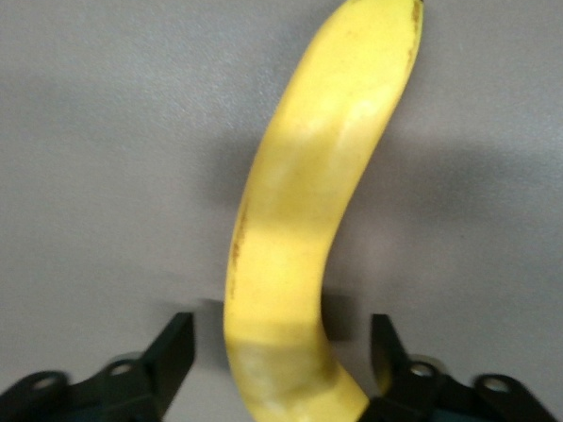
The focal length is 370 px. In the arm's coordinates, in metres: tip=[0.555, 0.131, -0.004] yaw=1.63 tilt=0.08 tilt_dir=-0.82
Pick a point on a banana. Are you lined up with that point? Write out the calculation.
Banana: at (344, 89)
Spot straight below the gripper: (281, 339)
Offset right in the image: about 0.027 m
Offset up in the image: about 0.103 m
Image right, in the arm's axes = (cos(yaw), sin(yaw)) = (cos(1.63), sin(1.63)) = (-0.059, 0.998)
Image up, in the arm's axes = (-sin(yaw), cos(yaw)) = (-0.998, -0.059)
Move = offset right * image right + offset up * image up = 0.027 * (-0.059, 0.998) + 0.103 * (-0.998, -0.059) = (-0.104, 0.021) m
Target = tip + move = (0.555, 0.131) + (-0.104, 0.021) = (0.451, 0.152) m
Length of the move = sqrt((-0.104)^2 + 0.021^2) = 0.106 m
Lined up (within 0.02 m)? 0.106 >= 0.02, so no
